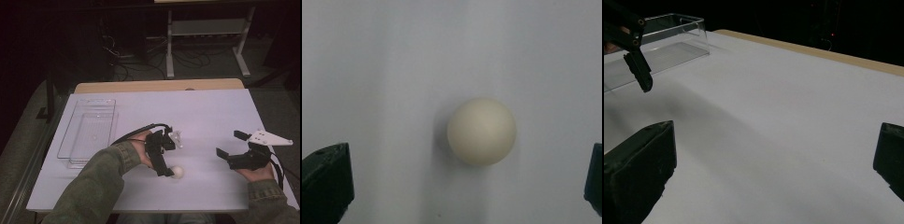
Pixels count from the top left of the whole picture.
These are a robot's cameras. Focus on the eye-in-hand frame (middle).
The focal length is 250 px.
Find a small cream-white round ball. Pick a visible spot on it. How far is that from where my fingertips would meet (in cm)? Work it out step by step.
Where the fingertips would meet: pixel (468, 153), depth ≈ 11.4 cm
Small cream-white round ball: pixel (481, 132), depth ≈ 13.1 cm
Ahead = object depth - fingertip depth = 13.1 - 11.4 = 1.7 cm
Right of the fingertips ≈ 0.9 cm
Down from the fingertips ≈ -1.0 cm
Distance = √(ahead² + right² + down²) = √(1.7² + 0.9² + (-1.0)²) = 2.2 cm
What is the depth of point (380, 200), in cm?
16.3
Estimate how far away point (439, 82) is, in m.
0.17
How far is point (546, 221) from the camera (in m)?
0.17
